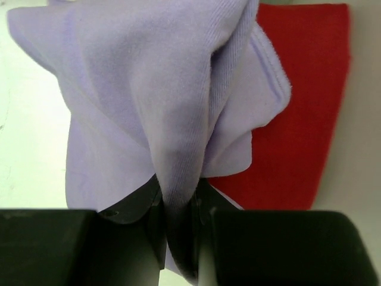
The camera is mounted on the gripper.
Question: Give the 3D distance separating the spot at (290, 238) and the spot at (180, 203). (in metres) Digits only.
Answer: 0.070

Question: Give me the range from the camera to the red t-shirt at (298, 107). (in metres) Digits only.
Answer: 0.229

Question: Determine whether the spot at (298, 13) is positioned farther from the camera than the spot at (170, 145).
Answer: yes

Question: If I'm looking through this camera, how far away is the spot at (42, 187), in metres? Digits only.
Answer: 0.313

